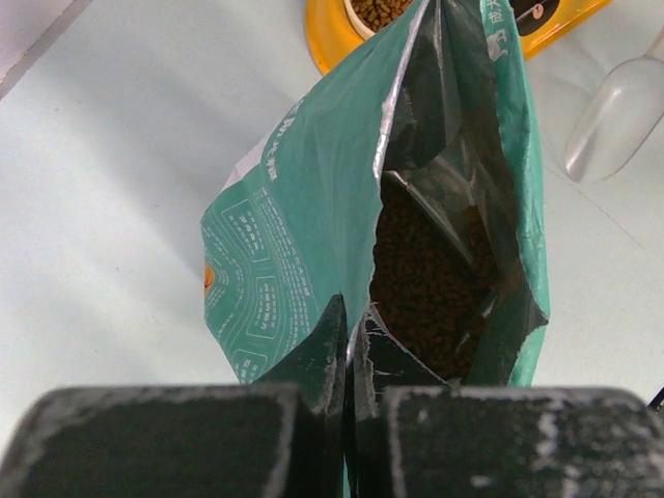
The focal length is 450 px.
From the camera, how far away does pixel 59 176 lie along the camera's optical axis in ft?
1.592

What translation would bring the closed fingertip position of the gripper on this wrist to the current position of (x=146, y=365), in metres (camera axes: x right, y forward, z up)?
(-0.192, 0.309, -0.099)

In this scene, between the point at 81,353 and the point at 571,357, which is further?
the point at 81,353

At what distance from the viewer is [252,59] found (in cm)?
47.1

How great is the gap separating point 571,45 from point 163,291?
48.3cm

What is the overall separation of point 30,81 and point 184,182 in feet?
0.685

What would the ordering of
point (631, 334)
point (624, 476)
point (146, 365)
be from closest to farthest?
point (624, 476) → point (631, 334) → point (146, 365)

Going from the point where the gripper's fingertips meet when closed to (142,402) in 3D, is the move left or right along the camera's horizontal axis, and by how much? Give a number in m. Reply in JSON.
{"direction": "left", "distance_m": 0.021}

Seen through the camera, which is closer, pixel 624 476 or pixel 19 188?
pixel 624 476

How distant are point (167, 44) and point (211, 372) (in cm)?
34.7

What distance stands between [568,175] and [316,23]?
293 mm

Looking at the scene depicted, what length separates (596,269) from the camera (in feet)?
1.364

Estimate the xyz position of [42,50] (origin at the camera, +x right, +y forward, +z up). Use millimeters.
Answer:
(-316, 504, 218)

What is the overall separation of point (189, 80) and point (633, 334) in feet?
1.686

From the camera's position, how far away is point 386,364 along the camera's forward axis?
8.8cm

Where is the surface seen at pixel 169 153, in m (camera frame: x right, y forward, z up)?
(-0.168, 0.473, 0.100)

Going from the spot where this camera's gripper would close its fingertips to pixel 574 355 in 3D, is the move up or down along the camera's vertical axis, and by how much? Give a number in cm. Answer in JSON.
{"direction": "down", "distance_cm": 8.4}

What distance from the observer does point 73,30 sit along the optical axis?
0.498 meters

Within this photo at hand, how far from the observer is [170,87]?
1.571 ft

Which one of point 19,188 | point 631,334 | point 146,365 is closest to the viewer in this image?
point 631,334

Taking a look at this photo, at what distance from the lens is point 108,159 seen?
48.0 cm

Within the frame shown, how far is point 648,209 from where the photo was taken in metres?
0.415

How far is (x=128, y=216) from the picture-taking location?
473 mm

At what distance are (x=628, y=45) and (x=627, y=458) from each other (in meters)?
0.535

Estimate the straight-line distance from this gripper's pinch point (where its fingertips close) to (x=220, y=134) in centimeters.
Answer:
36.8

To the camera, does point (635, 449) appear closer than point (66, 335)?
Yes

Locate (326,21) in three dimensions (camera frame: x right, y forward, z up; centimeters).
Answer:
(-0.5, 43.5, 22.2)
